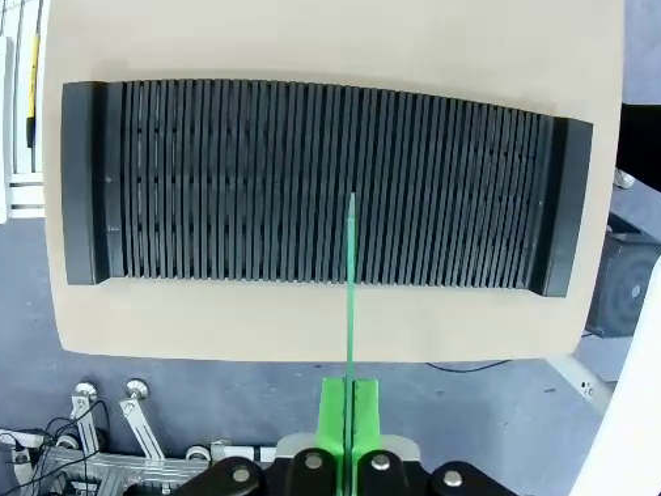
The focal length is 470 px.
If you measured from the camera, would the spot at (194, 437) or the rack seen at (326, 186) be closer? rack seen at (326, 186)
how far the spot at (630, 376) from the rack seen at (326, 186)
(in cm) 49.7
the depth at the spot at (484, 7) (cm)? 39.9
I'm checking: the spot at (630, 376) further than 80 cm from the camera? No
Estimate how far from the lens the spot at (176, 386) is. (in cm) 144.2
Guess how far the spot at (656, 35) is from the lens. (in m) 1.284
